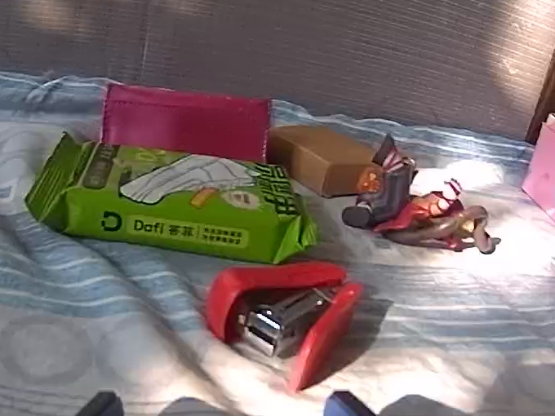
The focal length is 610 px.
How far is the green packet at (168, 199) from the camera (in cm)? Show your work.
Real span ≈ 12.8 cm
Edges: (36, 180), (311, 220)
Span in pixels = √((311 - 36)² + (220 - 180)²) = 278 px
Depth = focal length × real span / span in pixels = 610 × 12.8 / 278 = 28.1 cm
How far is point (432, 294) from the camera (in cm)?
28.2
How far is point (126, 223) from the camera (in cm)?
26.1
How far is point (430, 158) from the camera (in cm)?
46.8
